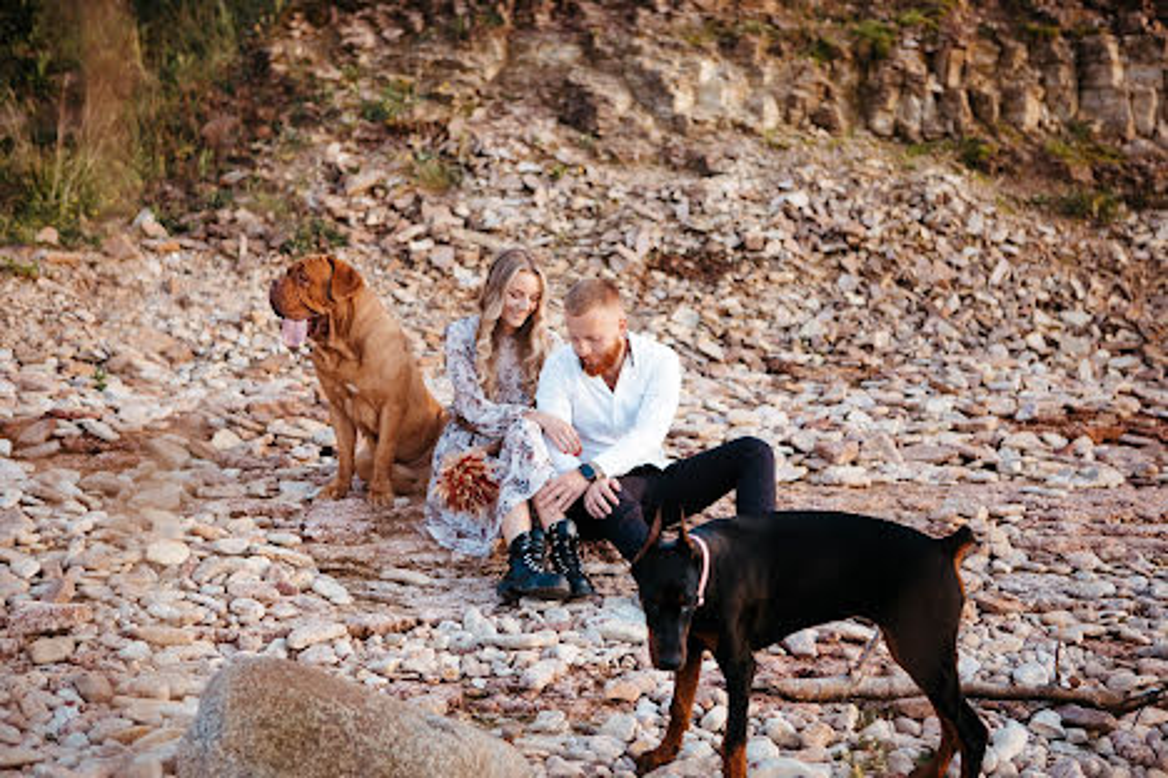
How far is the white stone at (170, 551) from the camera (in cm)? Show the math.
Opposite edges: (145, 551), (190, 555)
Actual size ≈ 19.9 cm
Apparent size = √((190 - 145)² + (555 - 551)²) = 45 px
Focal length ≈ 1040 px
Depth = focal length · actual size / apparent size = 1040 · 19.9 / 45 = 459.9 cm
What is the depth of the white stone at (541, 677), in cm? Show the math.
Opposite edges: (522, 686), (563, 660)
Actual size ≈ 17.7 cm
Apparent size = √((563 - 522)² + (686 - 660)²) = 49 px
Depth = focal length · actual size / apparent size = 1040 · 17.7 / 49 = 375.7 cm
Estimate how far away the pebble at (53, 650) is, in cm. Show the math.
Opposite edges: (27, 652), (75, 648)
Actual size ≈ 16.4 cm
Apparent size = √((75 - 27)² + (652 - 648)²) = 48 px
Depth = focal length · actual size / apparent size = 1040 · 16.4 / 48 = 355.3 cm
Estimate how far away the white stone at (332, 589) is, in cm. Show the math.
Opposite edges: (313, 579), (352, 601)
Actual size ≈ 19.6 cm
Apparent size = √((352 - 313)² + (601 - 579)²) = 45 px
Depth = focal length · actual size / apparent size = 1040 · 19.6 / 45 = 453.0 cm
